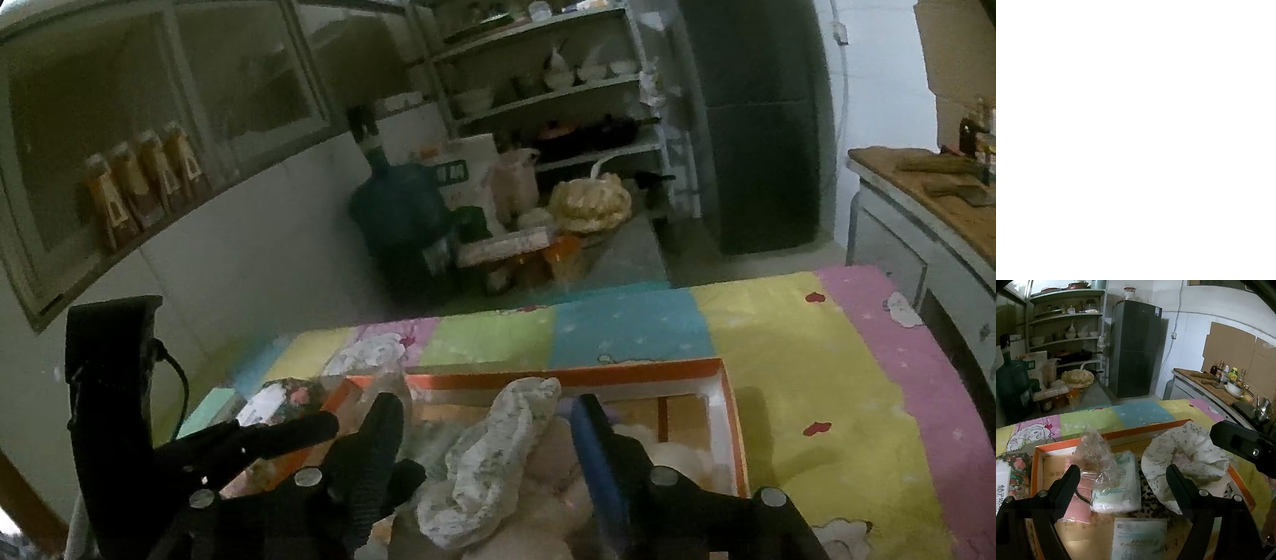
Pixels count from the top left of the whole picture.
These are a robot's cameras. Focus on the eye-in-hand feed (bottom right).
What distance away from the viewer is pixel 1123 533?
91 mm

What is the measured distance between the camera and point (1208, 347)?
1.15 m

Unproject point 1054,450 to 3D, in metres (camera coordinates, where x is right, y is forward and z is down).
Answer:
(-0.124, 0.169, 0.045)

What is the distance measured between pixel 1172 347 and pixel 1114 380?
996mm

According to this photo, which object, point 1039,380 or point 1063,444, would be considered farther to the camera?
point 1039,380

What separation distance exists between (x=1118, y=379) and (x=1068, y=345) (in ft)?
2.96

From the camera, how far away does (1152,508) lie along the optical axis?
12.4 centimetres

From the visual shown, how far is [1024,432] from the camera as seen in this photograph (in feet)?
0.68

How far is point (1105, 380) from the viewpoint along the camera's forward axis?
2.12 m

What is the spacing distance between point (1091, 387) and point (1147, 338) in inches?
43.38

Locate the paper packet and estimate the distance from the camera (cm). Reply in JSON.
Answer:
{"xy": [1139, 539], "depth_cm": 8.6}

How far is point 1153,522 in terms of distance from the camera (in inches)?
3.92

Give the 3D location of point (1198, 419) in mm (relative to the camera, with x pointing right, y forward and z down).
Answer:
(171, 336, -5)

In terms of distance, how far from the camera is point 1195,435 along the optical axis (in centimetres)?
13.6

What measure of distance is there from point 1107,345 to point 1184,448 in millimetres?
2055

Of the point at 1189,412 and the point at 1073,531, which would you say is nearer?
the point at 1073,531

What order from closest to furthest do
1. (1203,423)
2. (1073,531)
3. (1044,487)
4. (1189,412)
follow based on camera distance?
(1073,531), (1044,487), (1203,423), (1189,412)

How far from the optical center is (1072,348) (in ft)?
4.95
